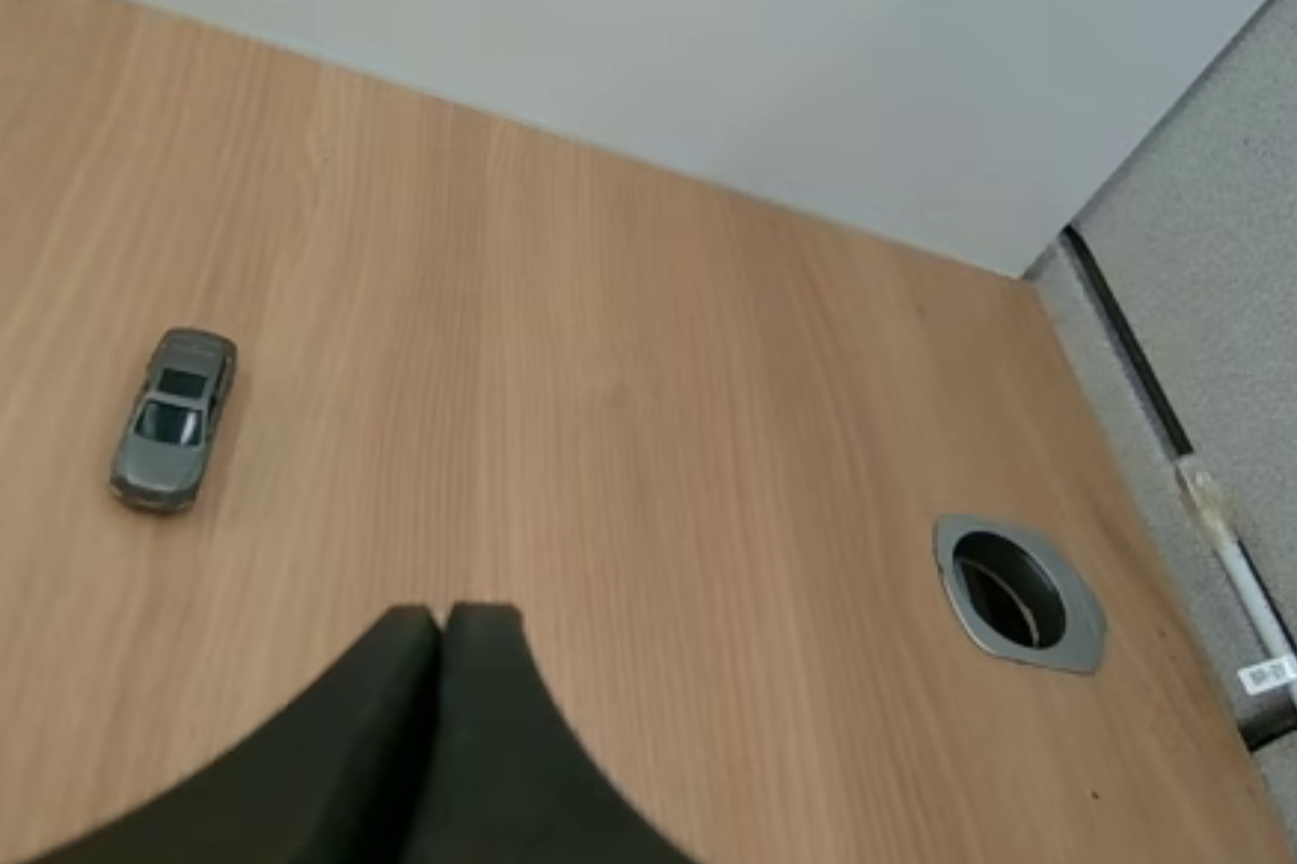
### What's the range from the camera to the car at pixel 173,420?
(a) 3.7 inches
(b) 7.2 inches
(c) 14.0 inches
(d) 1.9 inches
(c) 14.0 inches

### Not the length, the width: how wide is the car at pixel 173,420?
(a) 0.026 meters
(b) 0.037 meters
(a) 0.026 meters

